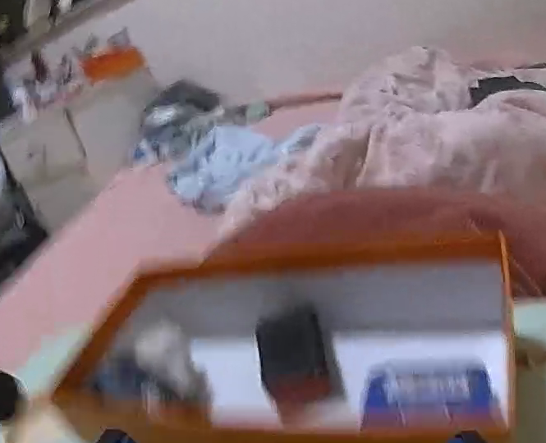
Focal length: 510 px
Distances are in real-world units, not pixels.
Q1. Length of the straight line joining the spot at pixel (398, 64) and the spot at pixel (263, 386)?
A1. 101.6 centimeters.

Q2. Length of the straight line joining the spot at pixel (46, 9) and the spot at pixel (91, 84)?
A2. 60.4 centimeters.

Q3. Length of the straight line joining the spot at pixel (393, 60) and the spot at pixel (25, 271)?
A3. 98.9 centimeters.

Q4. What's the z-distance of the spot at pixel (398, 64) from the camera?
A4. 112.3 centimeters.

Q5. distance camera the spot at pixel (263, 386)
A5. 26.8 centimeters.

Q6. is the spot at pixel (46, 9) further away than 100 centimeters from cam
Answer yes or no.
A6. Yes.

